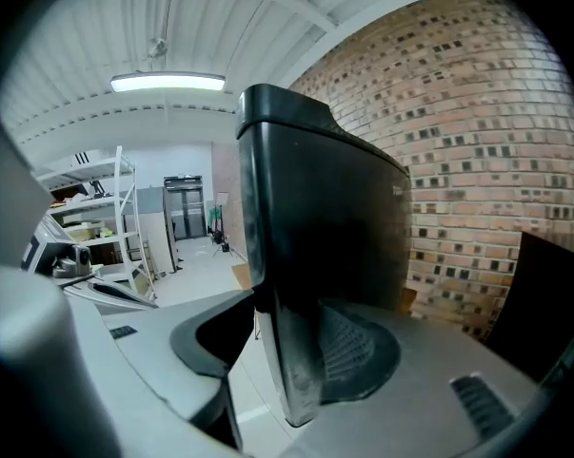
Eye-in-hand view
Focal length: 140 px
Q: Find the distance between the spot @ (321, 223) and the camera. I need it in metres. No need to be exact.
A: approximately 0.1 meters
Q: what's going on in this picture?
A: a gripper is holding a large black object upright in a room with shelving on the left and a brick wall on the right.
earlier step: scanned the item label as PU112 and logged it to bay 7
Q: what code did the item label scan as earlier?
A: the label scanned as PU112.
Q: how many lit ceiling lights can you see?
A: just one
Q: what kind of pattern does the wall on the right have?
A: brick, with scattered darker bricks
